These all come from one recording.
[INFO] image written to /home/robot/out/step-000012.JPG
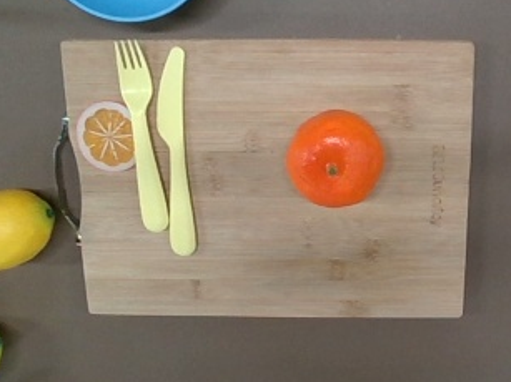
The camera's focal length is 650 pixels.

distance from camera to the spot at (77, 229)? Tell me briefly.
About 58.7 cm from the camera.
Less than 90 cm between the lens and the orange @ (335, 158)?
yes
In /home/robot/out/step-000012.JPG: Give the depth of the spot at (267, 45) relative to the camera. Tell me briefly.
About 51.0 cm from the camera.
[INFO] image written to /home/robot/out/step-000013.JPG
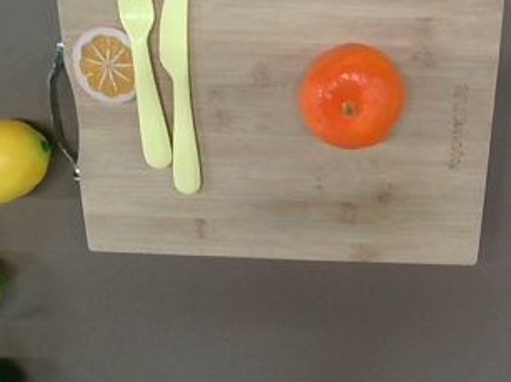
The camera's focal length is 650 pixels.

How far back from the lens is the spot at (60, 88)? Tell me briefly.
About 53.7 cm.
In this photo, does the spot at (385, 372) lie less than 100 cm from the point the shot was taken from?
yes
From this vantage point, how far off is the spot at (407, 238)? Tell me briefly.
About 52.5 cm from the camera.
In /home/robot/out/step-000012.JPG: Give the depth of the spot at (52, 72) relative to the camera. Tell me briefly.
Roughly 56.0 cm from the viewpoint.
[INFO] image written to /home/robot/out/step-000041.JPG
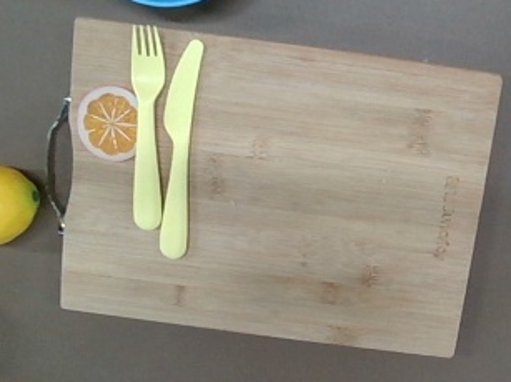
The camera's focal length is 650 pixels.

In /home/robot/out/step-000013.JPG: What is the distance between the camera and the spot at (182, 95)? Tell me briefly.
50.6 cm.
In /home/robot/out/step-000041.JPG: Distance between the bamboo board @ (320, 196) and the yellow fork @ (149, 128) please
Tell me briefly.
Approximately 14.2 cm.
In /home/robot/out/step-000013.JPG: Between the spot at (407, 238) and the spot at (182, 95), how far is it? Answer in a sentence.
They're about 21.3 cm apart.
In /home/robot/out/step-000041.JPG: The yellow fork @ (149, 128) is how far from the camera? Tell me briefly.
51.3 cm, roughly.
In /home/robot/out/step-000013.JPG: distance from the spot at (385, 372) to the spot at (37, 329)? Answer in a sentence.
I get 32.1 cm.
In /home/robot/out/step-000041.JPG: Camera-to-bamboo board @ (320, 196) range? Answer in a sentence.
Its depth is about 51.0 cm.
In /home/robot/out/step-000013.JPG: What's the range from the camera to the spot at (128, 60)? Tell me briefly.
Around 50.3 cm.
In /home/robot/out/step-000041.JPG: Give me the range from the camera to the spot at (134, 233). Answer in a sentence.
I'd say 54.0 cm.
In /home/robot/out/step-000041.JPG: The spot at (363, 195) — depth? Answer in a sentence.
The depth is 50.4 cm.
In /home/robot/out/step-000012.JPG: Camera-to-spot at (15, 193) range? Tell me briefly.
Roughly 56.4 cm from the viewpoint.
